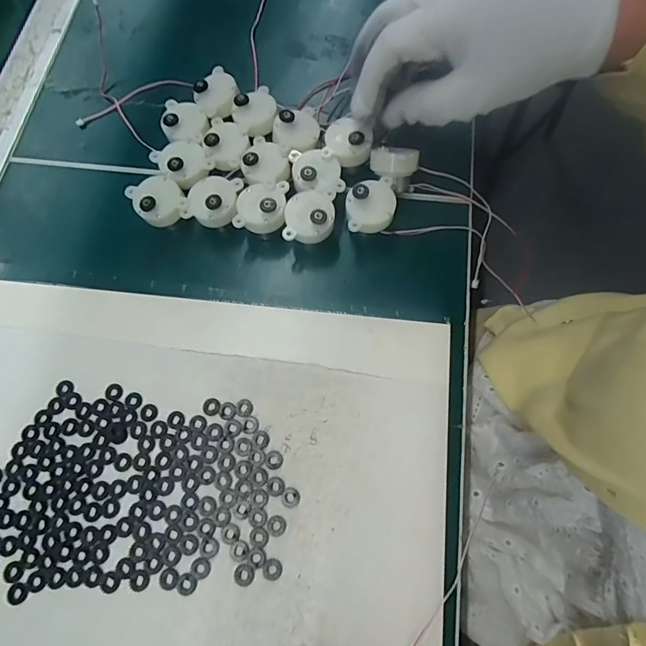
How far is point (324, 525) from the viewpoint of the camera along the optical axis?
0.777ft

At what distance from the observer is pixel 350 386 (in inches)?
10.34

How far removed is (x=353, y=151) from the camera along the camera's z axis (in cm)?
28.5

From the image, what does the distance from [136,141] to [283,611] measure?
1.072ft

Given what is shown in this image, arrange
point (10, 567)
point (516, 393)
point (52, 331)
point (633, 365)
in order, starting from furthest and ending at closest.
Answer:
point (516, 393)
point (52, 331)
point (10, 567)
point (633, 365)

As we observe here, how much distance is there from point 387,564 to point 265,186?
23.8cm

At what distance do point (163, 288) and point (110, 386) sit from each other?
71mm

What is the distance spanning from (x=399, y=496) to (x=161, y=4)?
43.2 cm

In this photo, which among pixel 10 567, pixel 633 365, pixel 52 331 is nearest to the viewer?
pixel 633 365

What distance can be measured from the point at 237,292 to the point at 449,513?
0.187m

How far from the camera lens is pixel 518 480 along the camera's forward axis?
0.972 feet

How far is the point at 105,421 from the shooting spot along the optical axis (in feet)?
0.857

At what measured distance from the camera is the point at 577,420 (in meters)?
0.245

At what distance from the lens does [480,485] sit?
350 mm

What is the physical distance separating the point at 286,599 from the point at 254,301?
17.3cm

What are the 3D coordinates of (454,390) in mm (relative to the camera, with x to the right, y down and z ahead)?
(80, 41, 261)

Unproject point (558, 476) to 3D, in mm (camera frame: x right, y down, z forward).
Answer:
(144, 94, 261)

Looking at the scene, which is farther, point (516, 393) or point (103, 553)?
point (516, 393)

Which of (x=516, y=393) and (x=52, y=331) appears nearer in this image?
(x=52, y=331)

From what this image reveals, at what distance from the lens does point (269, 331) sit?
277 mm

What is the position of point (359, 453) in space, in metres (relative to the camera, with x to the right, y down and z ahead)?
(0.021, 0.076, 0.250)

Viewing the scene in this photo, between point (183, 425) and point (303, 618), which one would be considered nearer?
point (303, 618)

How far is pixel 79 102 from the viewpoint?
343 mm
